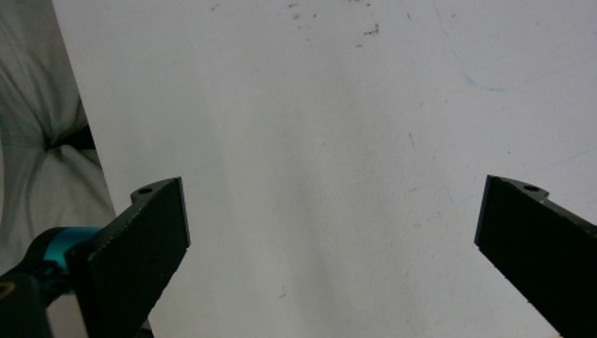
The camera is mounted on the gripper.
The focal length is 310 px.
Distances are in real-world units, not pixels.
The segment joining the spot at x=249, y=14 and the spot at x=490, y=310 has a length of 31 cm.
Along the camera's viewing axis, the spot at x=490, y=310 is 24 cm out.
The spot at x=497, y=292 and the spot at x=365, y=48 sit about 22 cm from each other.
Relative to the camera, the spot at x=396, y=185 sits at a depth of 25 cm.
In camera coordinates, the spot at x=365, y=48 has a depth of 25 cm.
